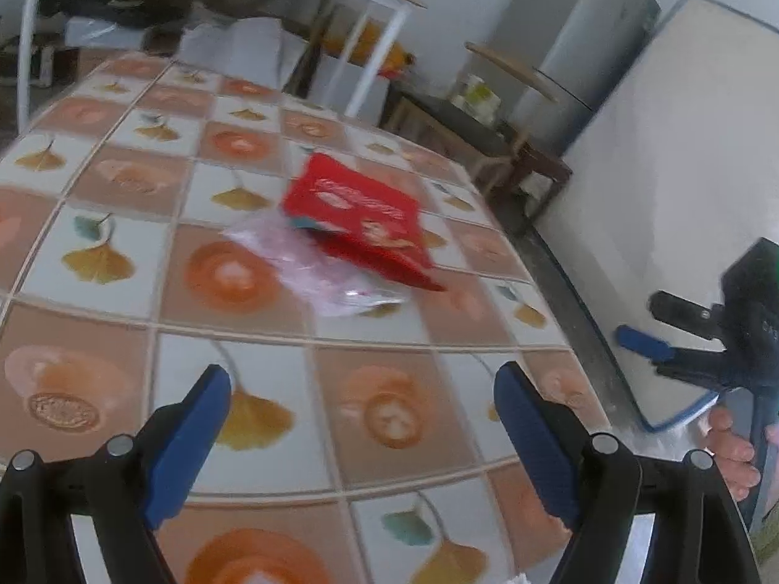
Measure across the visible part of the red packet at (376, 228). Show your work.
True span ≈ 14.4 cm
Edges: (290, 186), (427, 253)
Span in the image = √((427 - 290)² + (253 - 186)²) = 153 px
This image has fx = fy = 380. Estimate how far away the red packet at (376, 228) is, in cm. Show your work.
Depth = focal length · true span / span in the image = 380 · 14.4 / 153 = 35.8 cm
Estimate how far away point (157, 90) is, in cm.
40.6
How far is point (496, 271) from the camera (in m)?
0.413
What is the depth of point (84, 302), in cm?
17.8
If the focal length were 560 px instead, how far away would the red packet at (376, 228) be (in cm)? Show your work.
Depth = focal length · true span / span in the image = 560 · 14.4 / 153 = 52.7 cm
